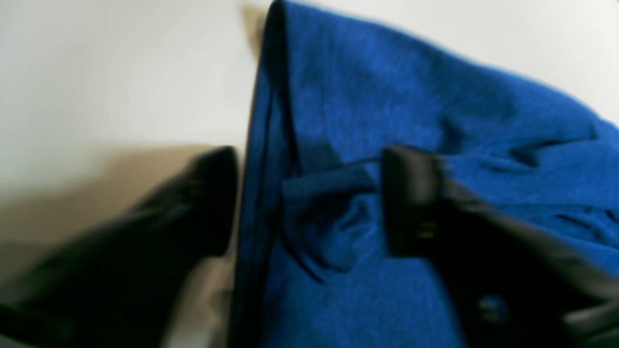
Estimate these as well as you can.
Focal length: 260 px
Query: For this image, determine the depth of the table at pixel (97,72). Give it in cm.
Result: About 9.8 cm.
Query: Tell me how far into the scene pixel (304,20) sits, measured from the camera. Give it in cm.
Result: About 11.2 cm.
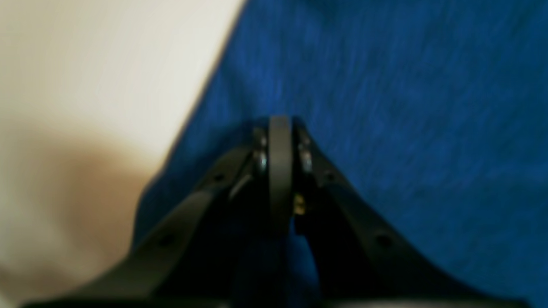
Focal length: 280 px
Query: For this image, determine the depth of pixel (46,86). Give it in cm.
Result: About 15.0 cm.
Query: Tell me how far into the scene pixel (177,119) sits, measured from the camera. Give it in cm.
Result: About 13.5 cm.
